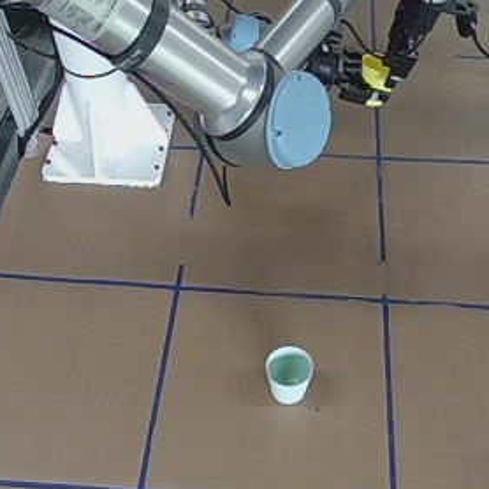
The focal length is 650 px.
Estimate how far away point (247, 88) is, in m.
0.768
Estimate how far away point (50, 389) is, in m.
1.126
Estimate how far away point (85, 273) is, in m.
1.270
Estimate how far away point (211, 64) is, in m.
0.738
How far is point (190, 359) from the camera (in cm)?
116.1
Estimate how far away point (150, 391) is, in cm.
112.3
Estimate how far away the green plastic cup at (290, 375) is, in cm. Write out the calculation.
Actual size ~ 10.2 cm
Edges: (290, 345), (290, 405)
Size in pixels = 405 - 345 = 60 px
Depth = focal length * actual size / size in pixels = 650 * 10.2 / 60 = 110.5 cm
